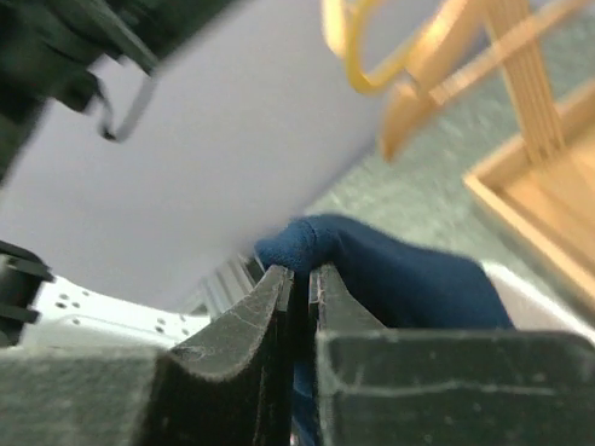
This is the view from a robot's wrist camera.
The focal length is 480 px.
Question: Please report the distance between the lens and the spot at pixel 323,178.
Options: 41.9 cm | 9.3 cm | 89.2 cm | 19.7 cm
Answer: 89.2 cm

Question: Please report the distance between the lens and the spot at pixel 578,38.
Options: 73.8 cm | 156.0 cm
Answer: 73.8 cm

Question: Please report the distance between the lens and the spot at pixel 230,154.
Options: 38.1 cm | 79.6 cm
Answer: 79.6 cm

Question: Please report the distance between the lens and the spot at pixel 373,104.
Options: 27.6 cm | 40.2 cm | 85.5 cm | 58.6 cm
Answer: 85.5 cm

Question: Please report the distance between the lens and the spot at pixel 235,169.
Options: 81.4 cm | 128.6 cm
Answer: 81.4 cm

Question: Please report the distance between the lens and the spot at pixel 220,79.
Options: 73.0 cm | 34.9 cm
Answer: 73.0 cm

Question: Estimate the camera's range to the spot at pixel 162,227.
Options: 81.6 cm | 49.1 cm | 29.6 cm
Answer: 81.6 cm

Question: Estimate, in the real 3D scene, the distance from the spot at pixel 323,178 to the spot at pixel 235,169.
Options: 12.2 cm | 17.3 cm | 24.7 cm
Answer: 17.3 cm

